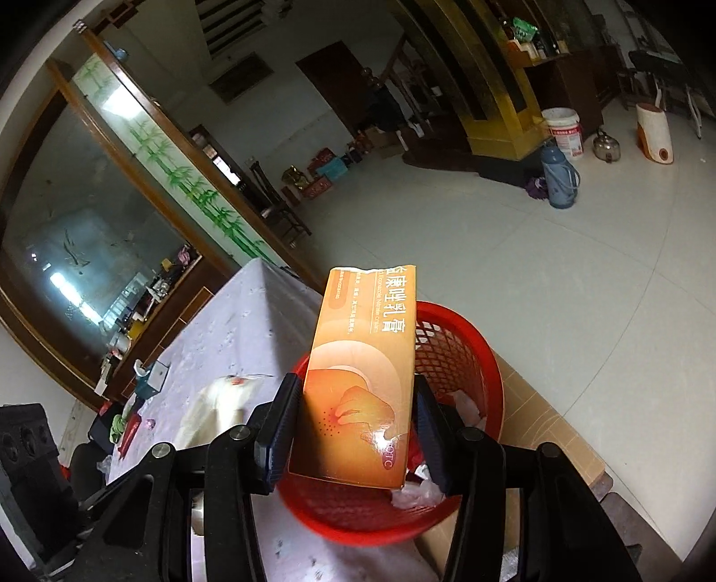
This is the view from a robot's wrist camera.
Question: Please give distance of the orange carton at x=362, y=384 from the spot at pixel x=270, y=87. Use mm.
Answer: 4914 mm

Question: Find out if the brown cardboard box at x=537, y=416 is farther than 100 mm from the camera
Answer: Yep

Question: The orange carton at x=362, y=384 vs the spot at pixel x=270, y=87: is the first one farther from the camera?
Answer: Nope

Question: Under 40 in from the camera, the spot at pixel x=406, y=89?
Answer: Nope

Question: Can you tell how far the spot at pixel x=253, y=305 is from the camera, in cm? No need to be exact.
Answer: 55 cm

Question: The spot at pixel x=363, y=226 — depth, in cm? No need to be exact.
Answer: 230 cm

